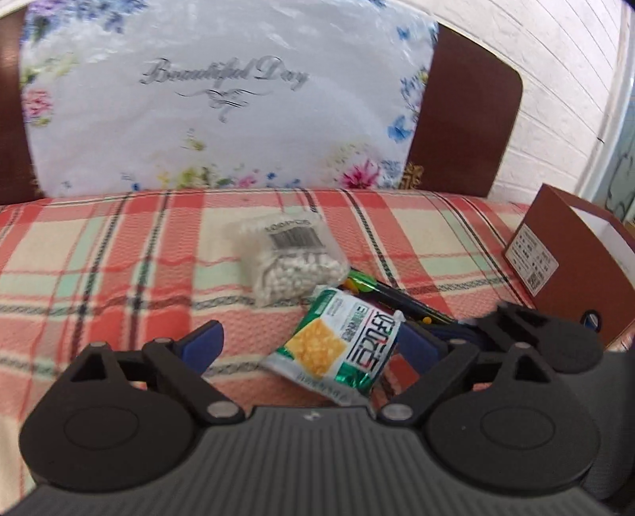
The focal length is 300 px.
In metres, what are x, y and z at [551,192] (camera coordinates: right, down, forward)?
(0.249, -0.065, 0.223)

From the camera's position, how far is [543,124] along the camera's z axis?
1.318ft

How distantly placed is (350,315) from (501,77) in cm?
41.5

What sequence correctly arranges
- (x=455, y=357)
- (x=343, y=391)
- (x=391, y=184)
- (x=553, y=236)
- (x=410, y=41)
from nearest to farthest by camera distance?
(x=455, y=357) < (x=343, y=391) < (x=553, y=236) < (x=410, y=41) < (x=391, y=184)

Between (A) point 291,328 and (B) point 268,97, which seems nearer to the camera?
(A) point 291,328

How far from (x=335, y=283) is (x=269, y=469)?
160 mm

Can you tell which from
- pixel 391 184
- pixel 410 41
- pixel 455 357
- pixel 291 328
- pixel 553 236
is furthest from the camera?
pixel 391 184

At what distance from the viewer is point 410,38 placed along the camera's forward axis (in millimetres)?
255

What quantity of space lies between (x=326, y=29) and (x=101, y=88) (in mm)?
232

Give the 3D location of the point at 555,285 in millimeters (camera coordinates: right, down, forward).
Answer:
(246, 29, 219)

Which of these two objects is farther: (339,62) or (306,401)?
(339,62)

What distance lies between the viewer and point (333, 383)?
0.466 ft

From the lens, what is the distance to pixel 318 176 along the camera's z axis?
0.343 meters

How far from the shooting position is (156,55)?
0.204 m

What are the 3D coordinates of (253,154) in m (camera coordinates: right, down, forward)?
(-0.060, -0.110, 0.304)

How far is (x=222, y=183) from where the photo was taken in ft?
1.039

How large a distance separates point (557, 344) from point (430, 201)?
10.87 inches

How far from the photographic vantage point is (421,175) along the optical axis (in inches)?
15.09

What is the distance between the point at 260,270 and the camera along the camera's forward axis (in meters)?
0.187

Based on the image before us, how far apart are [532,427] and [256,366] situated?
0.464ft

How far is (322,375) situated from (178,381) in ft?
0.305

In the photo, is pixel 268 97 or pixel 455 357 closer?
pixel 455 357

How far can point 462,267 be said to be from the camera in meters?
0.268
